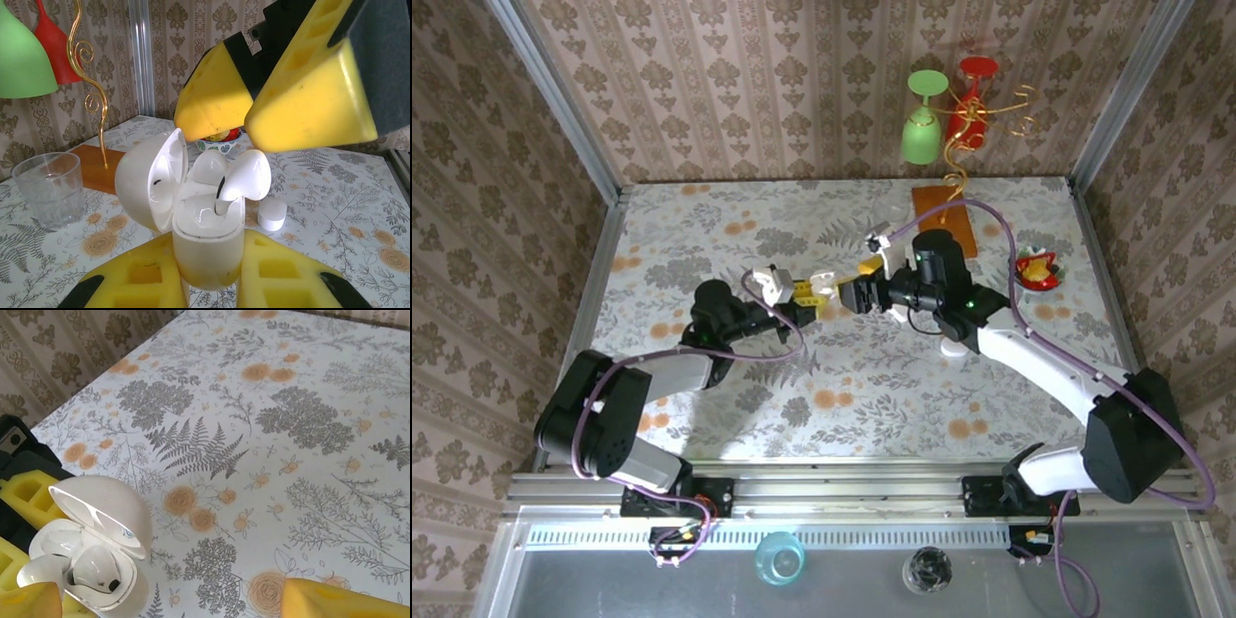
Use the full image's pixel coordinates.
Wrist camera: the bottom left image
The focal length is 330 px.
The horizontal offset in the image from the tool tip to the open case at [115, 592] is 18 millimetres to the left.
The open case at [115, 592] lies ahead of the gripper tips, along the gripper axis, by 13 millimetres.
